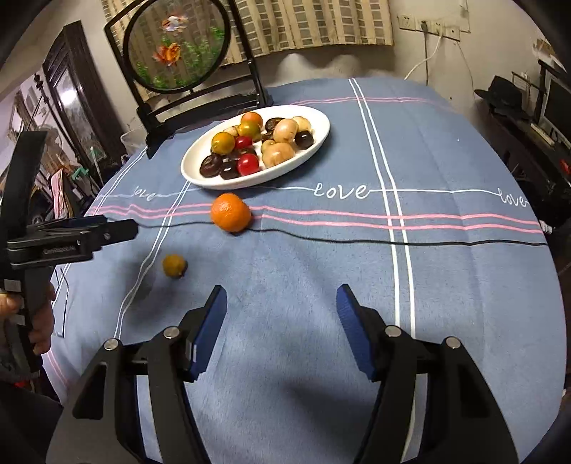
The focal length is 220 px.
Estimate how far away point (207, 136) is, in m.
0.394
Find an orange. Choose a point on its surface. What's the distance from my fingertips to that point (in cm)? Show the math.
Where the fingertips would meet: at (284, 293), depth ~ 12.9 cm
Orange: at (231, 213), depth ~ 22.7 cm
Ahead = object depth - fingertip depth = 22.7 - 12.9 = 9.8 cm
Right of the fingertips ~ -5.6 cm
Down from the fingertips ~ -5.7 cm
Total distance = sqrt(ahead**2 + right**2 + down**2) = sqrt(9.8**2 + (-5.6)**2 + (-5.7)**2) = 12.6 cm
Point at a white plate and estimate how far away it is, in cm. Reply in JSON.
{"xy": [191, 161], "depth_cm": 35.0}
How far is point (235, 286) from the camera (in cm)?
20.6
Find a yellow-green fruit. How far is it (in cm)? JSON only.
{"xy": [175, 265], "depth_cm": 22.4}
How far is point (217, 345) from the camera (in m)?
0.168
